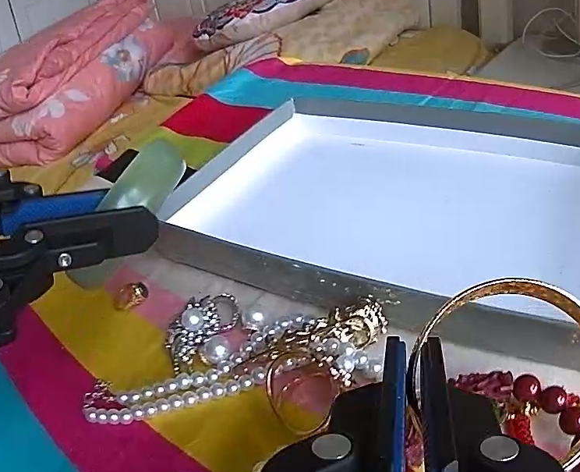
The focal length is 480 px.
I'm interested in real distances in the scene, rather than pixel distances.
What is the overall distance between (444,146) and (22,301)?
28.9 centimetres

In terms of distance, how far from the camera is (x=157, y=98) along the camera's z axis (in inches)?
44.80

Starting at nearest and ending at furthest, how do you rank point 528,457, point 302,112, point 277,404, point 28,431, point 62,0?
point 528,457, point 277,404, point 28,431, point 302,112, point 62,0

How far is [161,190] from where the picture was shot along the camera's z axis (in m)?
0.187

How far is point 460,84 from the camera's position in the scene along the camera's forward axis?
0.415 meters

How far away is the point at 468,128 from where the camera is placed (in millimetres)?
313

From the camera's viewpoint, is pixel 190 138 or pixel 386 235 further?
pixel 190 138

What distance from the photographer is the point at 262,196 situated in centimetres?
33.3

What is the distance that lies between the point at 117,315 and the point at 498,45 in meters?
1.000

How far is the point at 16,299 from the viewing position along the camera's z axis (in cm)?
12.8

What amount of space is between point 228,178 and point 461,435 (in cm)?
29.4

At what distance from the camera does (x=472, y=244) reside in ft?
0.805

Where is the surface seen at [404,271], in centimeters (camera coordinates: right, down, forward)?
(5.9, 1.8, 24.4)

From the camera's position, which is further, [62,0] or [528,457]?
[62,0]

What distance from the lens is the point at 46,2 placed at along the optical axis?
1.868 meters

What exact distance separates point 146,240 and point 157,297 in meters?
0.114

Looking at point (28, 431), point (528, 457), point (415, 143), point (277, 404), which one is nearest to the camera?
point (528, 457)

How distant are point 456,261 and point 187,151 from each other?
0.280m

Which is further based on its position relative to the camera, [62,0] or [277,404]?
[62,0]

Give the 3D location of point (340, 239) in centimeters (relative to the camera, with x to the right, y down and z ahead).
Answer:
(2.9, 0.2, 27.8)

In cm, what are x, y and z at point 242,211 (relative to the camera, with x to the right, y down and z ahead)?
(-3.2, -1.6, 32.5)

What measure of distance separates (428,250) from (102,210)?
0.167m

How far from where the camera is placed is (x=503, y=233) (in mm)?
246
